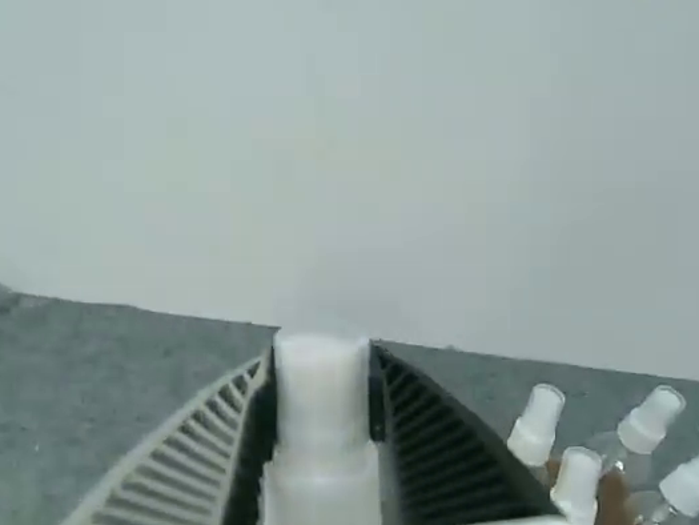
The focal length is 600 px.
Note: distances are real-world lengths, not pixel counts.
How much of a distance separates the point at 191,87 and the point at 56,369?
0.767 feet

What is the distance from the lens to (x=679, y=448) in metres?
0.500

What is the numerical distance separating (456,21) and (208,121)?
20.1 centimetres

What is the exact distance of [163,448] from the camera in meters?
0.094

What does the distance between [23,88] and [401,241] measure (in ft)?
1.046

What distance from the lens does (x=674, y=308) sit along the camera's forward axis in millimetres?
562

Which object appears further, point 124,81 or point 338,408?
point 124,81

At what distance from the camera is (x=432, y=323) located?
1.905 feet

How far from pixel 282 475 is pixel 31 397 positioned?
372mm

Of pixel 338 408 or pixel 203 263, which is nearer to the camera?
pixel 338 408

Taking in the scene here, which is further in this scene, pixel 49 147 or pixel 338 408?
pixel 49 147

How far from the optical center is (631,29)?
43.8cm

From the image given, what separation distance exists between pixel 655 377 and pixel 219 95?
0.494 metres

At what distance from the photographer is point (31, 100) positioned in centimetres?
46.1

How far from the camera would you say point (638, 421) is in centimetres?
42.0

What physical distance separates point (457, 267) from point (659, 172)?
0.182 metres

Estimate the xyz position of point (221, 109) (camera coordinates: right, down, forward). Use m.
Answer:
(-0.099, -0.118, 0.467)

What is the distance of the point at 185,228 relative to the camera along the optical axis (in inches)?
20.24

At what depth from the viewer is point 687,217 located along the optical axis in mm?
515

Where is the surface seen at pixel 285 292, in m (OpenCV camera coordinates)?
(-0.059, 0.028, 0.557)

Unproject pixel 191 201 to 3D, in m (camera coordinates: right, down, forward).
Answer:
(-0.132, -0.050, 0.502)
